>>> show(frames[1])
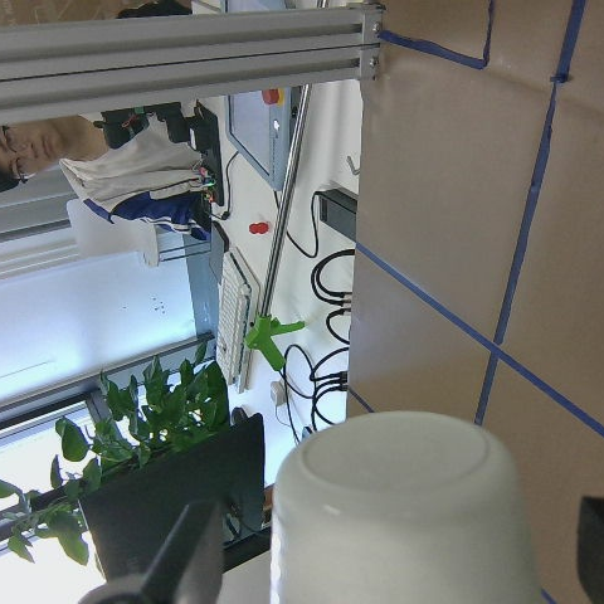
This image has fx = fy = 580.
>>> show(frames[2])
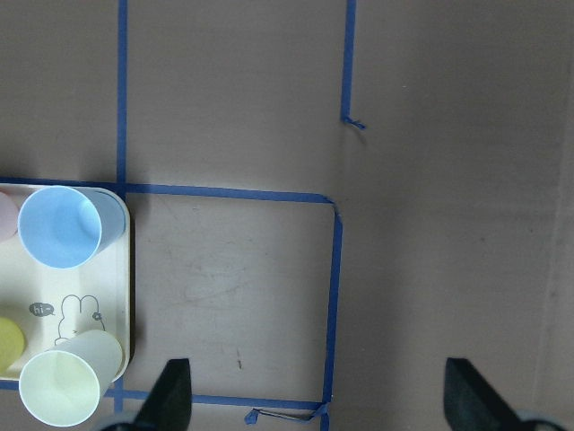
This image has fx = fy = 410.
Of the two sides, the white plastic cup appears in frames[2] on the left.
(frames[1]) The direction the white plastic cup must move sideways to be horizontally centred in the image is left.
